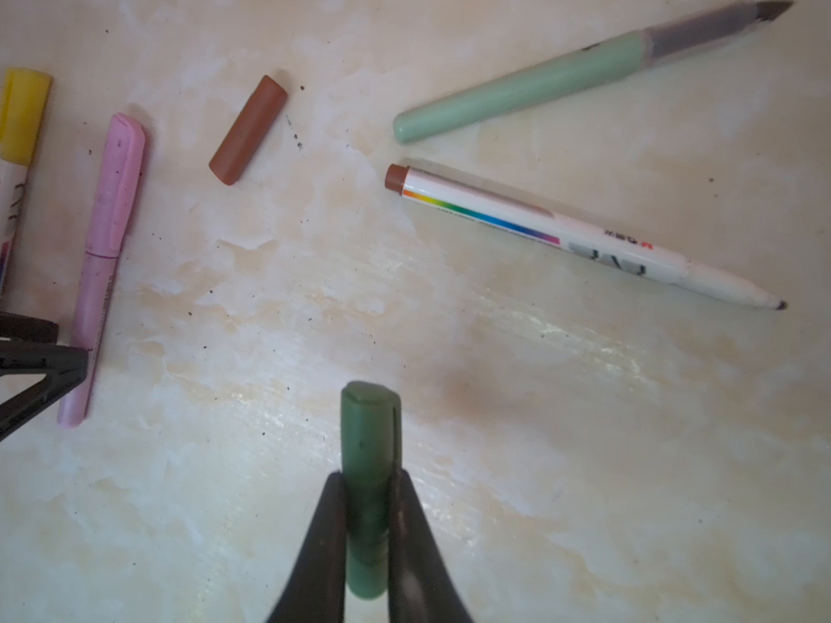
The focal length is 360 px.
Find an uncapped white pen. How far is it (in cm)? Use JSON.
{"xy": [573, 237], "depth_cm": 12.0}
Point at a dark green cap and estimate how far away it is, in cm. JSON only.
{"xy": [370, 424], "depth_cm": 8.5}
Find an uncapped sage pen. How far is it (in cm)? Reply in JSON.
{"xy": [543, 80], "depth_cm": 12.1}
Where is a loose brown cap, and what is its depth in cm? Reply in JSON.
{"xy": [248, 129], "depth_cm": 14.3}
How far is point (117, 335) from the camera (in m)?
0.172
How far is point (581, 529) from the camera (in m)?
0.132
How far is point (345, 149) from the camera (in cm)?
14.5
